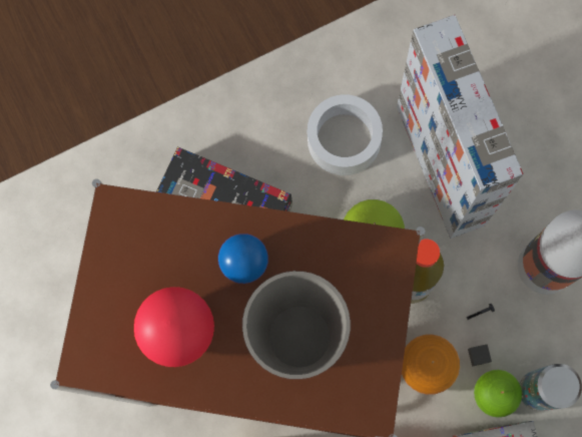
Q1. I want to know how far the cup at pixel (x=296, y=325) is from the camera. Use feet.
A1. 3.0

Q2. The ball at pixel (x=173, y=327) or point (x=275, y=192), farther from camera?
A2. point (x=275, y=192)

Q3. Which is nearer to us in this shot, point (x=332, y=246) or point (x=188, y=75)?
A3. point (x=332, y=246)

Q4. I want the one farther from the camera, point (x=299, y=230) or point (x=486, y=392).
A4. point (x=486, y=392)

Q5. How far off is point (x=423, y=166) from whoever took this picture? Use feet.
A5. 4.7

